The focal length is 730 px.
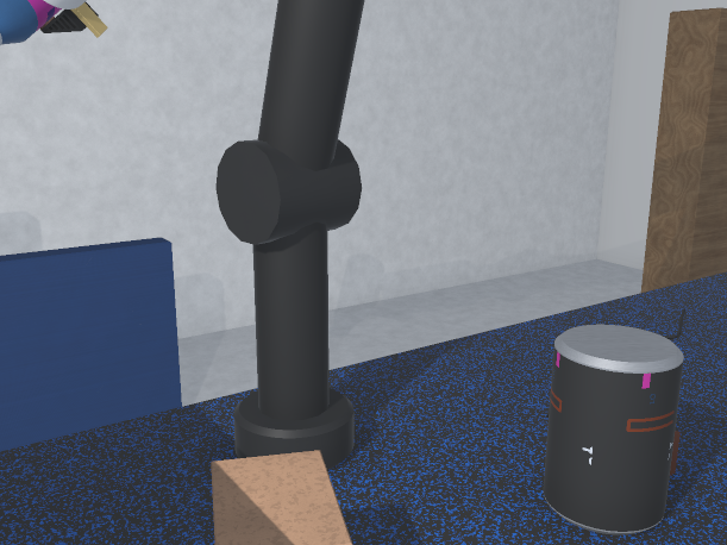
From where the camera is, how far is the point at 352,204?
1.613ft

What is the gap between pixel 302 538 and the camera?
30.2 centimetres

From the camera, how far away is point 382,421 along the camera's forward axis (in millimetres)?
581

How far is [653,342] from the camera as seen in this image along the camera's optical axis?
441 millimetres

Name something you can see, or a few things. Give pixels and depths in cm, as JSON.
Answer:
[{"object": "can", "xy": [612, 427], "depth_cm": 41.7}]

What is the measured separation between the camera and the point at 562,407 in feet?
1.435

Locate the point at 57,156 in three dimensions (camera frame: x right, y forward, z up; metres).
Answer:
(-1.123, 2.693, 0.426)

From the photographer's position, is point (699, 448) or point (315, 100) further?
point (699, 448)

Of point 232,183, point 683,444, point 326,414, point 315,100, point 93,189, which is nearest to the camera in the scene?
point 315,100

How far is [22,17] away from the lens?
2.253ft

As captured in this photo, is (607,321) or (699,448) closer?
(699,448)

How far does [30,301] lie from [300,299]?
1.719m

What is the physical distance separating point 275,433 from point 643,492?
0.232 meters

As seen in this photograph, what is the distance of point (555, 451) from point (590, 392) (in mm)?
53

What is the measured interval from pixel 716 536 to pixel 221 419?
1.174 ft

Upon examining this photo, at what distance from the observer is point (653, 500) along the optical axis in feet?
1.417

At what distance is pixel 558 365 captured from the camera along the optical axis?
0.438 meters

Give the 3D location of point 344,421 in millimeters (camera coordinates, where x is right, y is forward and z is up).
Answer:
(-13, 510, -104)
